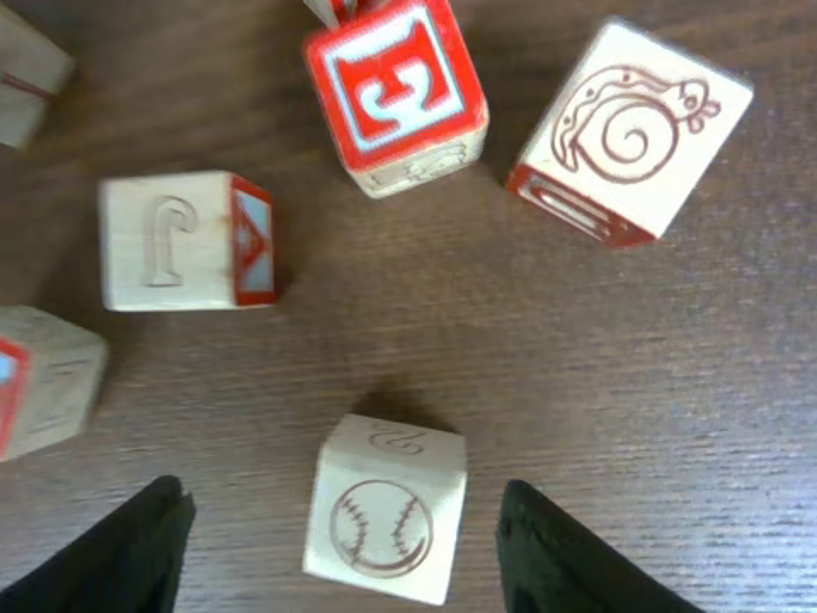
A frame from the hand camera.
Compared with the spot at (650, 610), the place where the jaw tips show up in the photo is higher.
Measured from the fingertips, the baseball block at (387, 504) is 2.3 cm away.
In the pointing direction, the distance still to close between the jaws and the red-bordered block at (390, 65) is 5.1 cm.
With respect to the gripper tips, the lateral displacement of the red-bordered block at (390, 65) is 1.0 cm to the right.
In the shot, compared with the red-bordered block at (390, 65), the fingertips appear lower.
